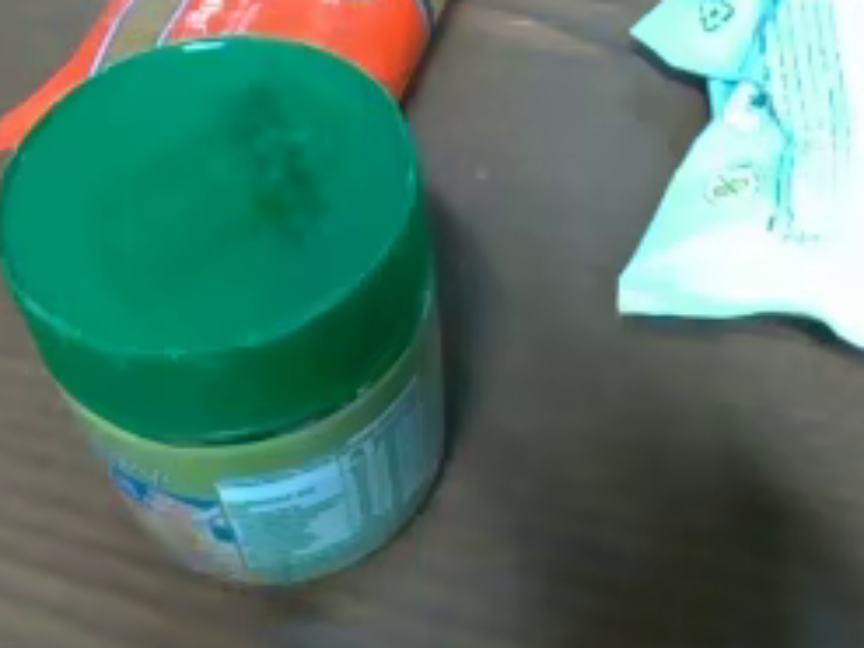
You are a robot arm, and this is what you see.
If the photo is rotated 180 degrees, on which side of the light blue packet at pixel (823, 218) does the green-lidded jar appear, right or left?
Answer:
right
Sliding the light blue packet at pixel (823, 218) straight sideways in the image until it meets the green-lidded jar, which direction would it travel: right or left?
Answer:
left
